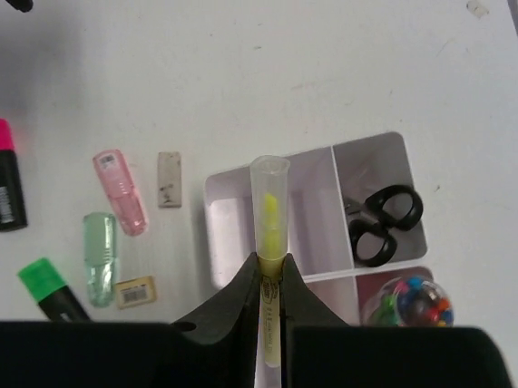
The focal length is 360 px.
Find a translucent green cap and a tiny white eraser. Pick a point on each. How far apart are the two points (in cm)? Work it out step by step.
Translucent green cap: pixel (39, 276), depth ≈ 30.3 cm
Tiny white eraser: pixel (169, 160), depth ≈ 34.7 cm
Gap across the image ≈ 14.6 cm
Depth gap = 34.7 − 30.3 = 4.4 cm
Total distance = √(gap across the image² + depth gap²) = √(14.6² + 4.4²) = 15.2 cm
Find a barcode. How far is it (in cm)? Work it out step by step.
Position in the image: (136, 294)
Edge pixels: (121, 297), (146, 291)
Span in the image = √((146 − 121)² + (297 − 291)²) = 26 px
Actual span ≈ 2.2 cm
Distance from the camera = focal length × actual span / span in the image = 360 × 2.2 / 26 = 30.5 cm
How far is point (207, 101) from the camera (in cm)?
37.7
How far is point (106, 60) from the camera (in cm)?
36.9
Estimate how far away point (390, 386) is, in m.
0.03
